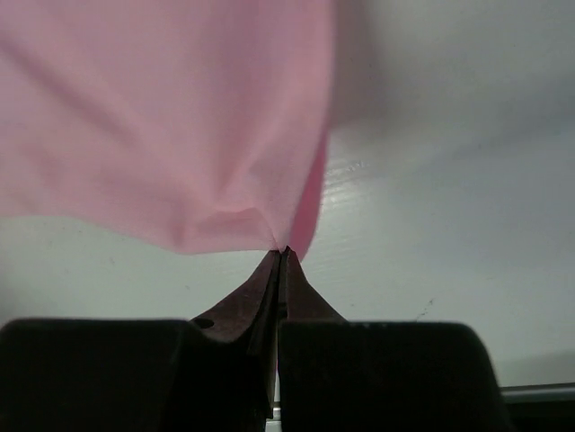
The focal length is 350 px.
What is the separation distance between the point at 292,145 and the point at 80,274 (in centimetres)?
25.3

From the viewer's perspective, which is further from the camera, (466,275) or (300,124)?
(466,275)

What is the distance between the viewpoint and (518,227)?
0.661 feet

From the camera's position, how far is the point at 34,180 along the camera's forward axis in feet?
0.91

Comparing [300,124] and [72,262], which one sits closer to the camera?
[300,124]

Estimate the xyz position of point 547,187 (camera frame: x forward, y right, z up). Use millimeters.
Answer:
(188, 136, 14)

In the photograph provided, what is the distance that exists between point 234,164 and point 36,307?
0.31 m

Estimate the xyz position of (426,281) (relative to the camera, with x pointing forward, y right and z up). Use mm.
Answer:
(232, 87, -44)

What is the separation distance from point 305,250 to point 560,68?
0.17 m

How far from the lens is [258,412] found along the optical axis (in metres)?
0.07

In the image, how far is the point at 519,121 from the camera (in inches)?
7.05

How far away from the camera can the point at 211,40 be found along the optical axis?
0.19 meters

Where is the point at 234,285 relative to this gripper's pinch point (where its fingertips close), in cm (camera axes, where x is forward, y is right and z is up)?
(13.1, -4.2, -3.8)

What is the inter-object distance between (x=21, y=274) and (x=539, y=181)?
44.6 centimetres

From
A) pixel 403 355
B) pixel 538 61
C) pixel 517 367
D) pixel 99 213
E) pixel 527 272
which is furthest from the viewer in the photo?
pixel 99 213

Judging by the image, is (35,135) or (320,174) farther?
(35,135)

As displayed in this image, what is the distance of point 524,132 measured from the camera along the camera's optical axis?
0.592ft

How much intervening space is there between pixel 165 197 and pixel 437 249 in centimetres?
18.8

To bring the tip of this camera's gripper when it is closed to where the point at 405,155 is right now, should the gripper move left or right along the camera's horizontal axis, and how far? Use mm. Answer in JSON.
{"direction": "right", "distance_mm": 69}

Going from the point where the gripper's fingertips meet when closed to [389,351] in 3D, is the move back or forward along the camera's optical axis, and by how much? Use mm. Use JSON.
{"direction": "back", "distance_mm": 117}

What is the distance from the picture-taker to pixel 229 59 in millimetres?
190

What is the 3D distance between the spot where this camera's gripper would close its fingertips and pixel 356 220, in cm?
9.1

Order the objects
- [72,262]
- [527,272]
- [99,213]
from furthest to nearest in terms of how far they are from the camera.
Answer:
[72,262], [99,213], [527,272]

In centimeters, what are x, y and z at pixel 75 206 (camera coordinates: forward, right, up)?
(28.0, -17.6, 0.6)

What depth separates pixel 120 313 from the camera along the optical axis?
334mm

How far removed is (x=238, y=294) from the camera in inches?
3.74

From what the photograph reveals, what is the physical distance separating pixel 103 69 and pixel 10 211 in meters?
0.18
